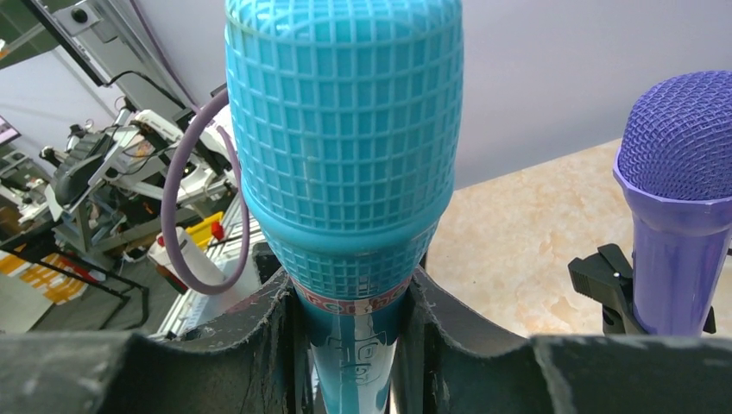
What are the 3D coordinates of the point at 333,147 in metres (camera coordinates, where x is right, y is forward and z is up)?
(-0.005, 0.061, 0.010)

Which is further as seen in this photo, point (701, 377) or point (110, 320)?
point (110, 320)

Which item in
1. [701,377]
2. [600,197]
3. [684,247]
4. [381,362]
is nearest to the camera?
[701,377]

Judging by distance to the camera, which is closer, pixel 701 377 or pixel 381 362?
pixel 701 377

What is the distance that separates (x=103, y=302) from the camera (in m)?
2.915

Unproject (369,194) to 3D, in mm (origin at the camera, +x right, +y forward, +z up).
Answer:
(0, 67, 3)

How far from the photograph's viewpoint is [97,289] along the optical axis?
3129 millimetres

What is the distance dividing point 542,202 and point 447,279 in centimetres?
21.5

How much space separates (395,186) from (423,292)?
0.044 metres

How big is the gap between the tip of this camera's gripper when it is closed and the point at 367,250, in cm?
7.5

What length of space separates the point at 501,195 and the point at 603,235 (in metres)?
0.196

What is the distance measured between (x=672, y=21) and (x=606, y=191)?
0.297 m

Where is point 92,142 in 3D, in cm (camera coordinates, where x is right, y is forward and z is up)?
(-48.5, 65.5, 11.9)

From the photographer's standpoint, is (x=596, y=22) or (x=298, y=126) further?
(x=596, y=22)

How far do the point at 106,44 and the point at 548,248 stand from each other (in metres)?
0.841

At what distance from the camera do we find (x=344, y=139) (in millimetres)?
61

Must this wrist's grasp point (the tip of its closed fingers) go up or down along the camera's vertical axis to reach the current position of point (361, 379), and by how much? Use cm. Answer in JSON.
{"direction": "down", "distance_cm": 3.5}

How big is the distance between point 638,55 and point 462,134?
32.0 cm

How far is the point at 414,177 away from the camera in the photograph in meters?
0.068

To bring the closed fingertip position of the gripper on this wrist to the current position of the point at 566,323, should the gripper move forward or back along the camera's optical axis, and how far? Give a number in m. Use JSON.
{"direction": "forward", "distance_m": 0.321}

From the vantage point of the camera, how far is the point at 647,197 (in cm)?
14.2

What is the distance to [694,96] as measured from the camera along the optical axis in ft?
0.418

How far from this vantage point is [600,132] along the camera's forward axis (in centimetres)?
72.8

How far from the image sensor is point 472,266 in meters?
0.607

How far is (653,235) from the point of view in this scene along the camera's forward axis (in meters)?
0.160

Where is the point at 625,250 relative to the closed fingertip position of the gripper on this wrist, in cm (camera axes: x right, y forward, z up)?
(35.9, 35.7, -3.6)

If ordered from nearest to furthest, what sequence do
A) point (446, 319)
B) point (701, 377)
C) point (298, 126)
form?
1. point (701, 377)
2. point (298, 126)
3. point (446, 319)
